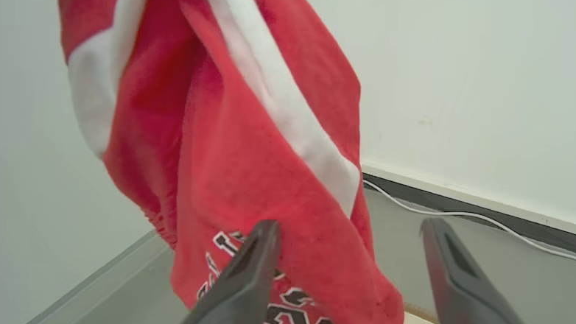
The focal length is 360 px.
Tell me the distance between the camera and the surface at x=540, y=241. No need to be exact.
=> Close to 57 centimeters.
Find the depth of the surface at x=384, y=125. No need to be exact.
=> About 73 centimeters from the camera.
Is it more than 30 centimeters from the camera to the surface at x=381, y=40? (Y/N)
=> Y
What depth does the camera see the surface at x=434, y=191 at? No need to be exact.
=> I'd estimate 70 centimeters.
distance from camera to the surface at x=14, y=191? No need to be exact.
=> Maybe 49 centimeters.
